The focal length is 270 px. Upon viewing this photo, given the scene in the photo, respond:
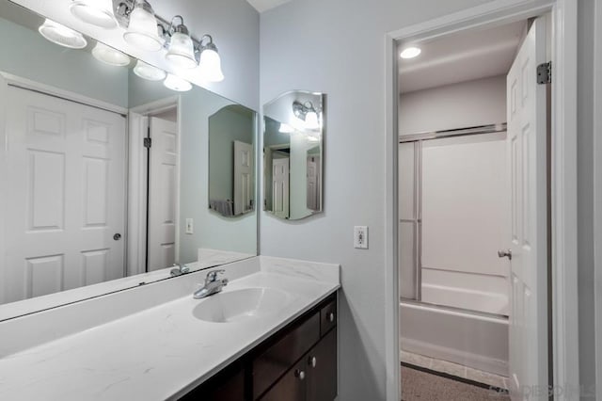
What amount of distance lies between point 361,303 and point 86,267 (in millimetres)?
1244

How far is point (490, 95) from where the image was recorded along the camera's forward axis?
2.54m

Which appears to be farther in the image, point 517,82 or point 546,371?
point 517,82

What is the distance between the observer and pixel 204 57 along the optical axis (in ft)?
4.36

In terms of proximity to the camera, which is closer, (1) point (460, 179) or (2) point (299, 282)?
(2) point (299, 282)

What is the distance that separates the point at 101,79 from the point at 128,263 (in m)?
0.72

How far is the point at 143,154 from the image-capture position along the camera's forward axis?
3.71ft

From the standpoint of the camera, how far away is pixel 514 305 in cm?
159

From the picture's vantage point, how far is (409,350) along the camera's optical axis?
225 centimetres

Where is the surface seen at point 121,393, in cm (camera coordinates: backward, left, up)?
(-60, 40, -43)

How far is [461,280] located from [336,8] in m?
2.75

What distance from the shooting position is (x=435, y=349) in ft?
7.04

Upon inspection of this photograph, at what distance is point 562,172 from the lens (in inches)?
41.1

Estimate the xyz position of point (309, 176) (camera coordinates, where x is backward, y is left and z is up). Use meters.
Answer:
(-1.58, -0.05, 0.14)

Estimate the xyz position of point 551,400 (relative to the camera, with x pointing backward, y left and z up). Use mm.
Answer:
(-1148, -1081, -862)

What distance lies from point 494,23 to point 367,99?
619mm

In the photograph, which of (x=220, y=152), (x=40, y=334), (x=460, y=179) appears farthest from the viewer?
(x=460, y=179)

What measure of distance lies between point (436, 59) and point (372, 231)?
5.72 ft

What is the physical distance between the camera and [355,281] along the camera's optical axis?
145 cm

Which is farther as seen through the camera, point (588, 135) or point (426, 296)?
point (426, 296)

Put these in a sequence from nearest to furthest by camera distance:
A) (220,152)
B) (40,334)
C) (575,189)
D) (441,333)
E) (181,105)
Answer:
(40,334) < (575,189) < (181,105) < (220,152) < (441,333)

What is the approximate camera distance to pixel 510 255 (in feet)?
5.50

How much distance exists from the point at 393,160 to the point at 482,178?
1.90 m
